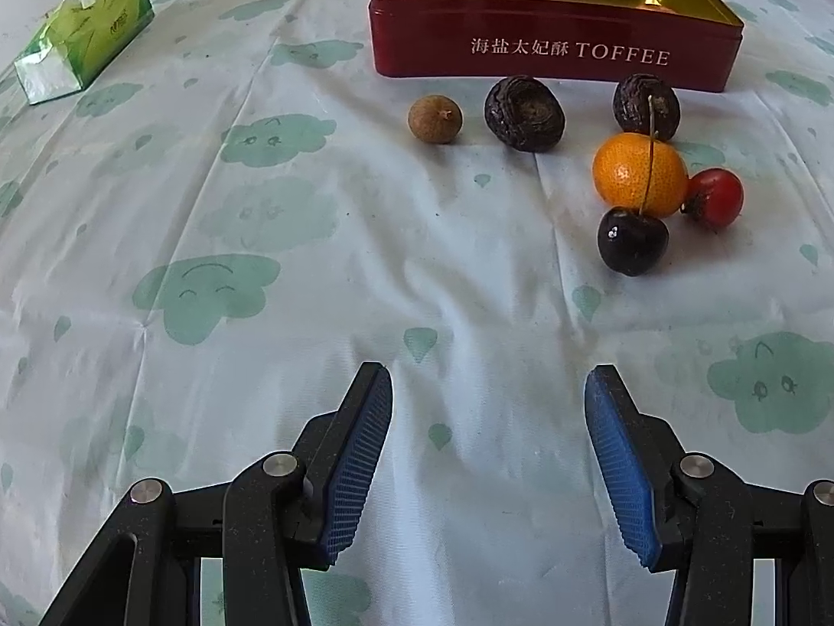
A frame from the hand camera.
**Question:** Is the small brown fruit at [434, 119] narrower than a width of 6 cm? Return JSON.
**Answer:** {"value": true}

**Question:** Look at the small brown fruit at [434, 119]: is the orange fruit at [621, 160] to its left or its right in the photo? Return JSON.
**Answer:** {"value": "right"}

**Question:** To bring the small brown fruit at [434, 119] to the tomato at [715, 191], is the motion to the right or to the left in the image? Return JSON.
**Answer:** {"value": "right"}

